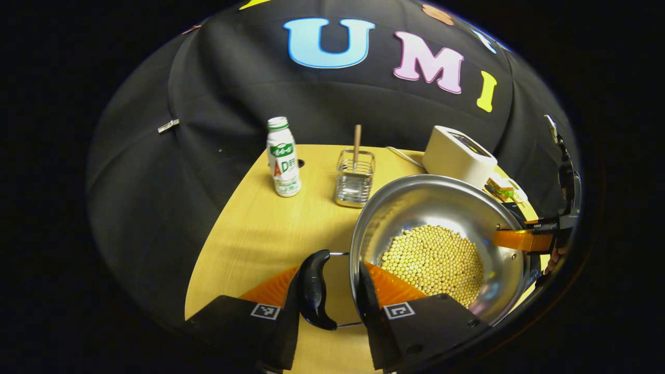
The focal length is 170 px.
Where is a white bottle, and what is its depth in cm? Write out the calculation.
Location: (283, 157)
Edges: (268, 159), (297, 154)
Size in pixels = √((297 - 268)² + (159 - 154)²) = 29 px
Actual size ≈ 5.7 cm
Depth = focal length · actual size / size in pixels = 170 · 5.7 / 29 = 33.4 cm
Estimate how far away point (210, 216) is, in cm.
57.5
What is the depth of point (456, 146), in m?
0.338
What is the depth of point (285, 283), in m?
0.098
